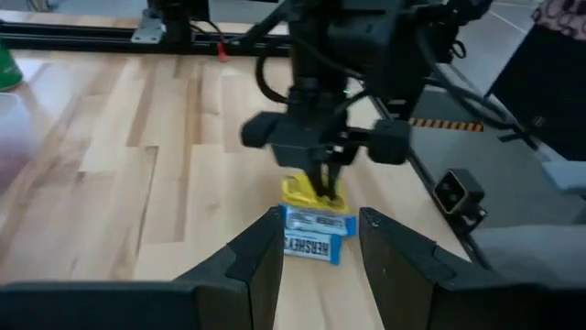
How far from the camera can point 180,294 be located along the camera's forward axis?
3.5 cm

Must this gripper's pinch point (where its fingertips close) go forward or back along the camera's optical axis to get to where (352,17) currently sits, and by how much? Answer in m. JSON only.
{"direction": "forward", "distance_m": 0.121}

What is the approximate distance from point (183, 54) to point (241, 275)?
25.04 inches

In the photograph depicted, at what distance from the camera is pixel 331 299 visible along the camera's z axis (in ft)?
0.954

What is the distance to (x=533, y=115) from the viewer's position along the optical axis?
2079mm

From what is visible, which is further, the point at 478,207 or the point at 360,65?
the point at 478,207

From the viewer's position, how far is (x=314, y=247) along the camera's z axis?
0.316 metres

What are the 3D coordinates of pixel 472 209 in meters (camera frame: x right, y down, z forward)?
(0.213, 0.050, 0.354)

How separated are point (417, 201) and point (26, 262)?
43.7 cm

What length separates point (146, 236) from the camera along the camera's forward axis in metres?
0.313

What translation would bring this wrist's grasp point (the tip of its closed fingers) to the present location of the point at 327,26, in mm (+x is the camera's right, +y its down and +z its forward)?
(17, -139, 141)

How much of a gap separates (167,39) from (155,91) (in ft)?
0.497

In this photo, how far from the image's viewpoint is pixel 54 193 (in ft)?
1.101

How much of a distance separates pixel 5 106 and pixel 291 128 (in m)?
0.341

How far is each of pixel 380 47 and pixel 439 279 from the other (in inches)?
7.41

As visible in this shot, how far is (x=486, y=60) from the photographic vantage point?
8.862ft

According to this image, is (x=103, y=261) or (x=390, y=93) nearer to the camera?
(x=390, y=93)

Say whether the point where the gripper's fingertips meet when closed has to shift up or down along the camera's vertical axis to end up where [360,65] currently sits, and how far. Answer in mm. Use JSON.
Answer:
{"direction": "up", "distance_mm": 98}

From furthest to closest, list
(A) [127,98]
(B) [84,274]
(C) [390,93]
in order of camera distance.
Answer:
(A) [127,98] > (B) [84,274] > (C) [390,93]

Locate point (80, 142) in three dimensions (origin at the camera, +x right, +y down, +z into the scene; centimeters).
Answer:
(-29.0, -3.4, 39.6)

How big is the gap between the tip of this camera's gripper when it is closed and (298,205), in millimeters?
244

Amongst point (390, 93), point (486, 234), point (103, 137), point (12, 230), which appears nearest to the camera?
point (390, 93)

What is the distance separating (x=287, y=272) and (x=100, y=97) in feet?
1.347

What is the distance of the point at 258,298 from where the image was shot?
67 millimetres

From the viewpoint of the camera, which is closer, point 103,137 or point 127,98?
point 103,137

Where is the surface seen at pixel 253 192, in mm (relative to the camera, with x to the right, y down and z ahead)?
(-53, 31, 373)

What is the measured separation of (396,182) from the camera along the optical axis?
0.415 meters
